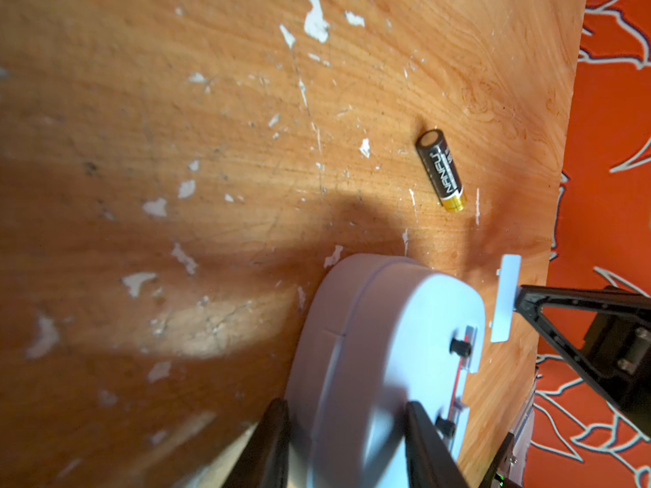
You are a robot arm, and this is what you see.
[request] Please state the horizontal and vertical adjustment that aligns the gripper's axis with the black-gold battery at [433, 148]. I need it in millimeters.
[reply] 39 millimeters to the right / 65 millimeters up
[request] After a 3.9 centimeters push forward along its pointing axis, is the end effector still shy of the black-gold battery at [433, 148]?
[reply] yes
